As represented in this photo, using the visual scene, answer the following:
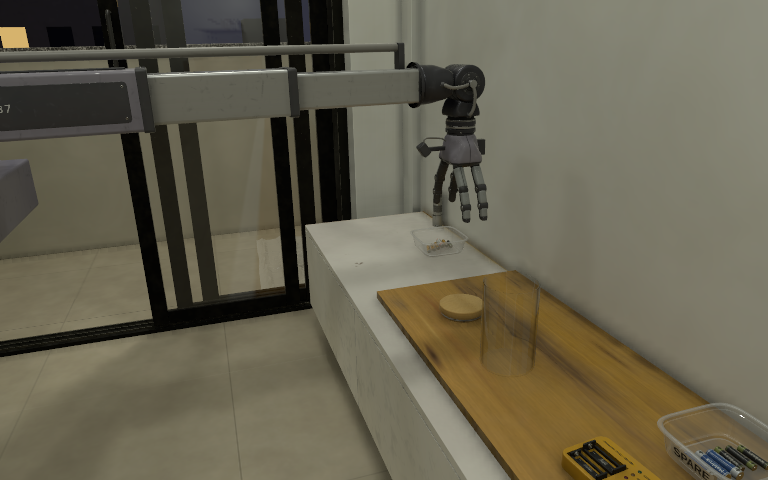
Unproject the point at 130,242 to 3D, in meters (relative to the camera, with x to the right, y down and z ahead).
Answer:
(-1.385, 0.014, 3.077)

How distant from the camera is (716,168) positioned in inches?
33.78

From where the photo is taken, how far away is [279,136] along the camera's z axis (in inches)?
80.32

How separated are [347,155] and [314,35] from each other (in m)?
0.444

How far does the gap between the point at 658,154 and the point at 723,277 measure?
0.761 ft

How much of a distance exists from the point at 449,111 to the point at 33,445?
55.70 inches

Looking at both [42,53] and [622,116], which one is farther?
[622,116]

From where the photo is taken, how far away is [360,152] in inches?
81.20

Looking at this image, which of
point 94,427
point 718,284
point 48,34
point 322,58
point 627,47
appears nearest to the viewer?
point 718,284

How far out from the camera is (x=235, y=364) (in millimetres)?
1894

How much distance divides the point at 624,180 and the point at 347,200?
1283mm

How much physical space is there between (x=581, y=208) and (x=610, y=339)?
274 millimetres

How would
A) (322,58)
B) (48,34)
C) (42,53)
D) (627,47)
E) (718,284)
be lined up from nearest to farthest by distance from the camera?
(42,53) < (718,284) < (627,47) < (322,58) < (48,34)

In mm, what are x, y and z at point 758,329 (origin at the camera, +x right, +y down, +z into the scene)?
(547, 131, 823)

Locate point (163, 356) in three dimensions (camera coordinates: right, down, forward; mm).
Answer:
(-765, 404, 1954)

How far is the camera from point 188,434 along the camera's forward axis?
1556 mm

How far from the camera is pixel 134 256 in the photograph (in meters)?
2.910

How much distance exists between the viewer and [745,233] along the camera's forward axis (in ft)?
2.704

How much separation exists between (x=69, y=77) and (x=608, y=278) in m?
1.005

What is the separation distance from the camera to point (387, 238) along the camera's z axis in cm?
179.9

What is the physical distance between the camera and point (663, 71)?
933 mm

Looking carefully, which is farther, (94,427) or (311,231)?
(311,231)

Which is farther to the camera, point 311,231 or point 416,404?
point 311,231
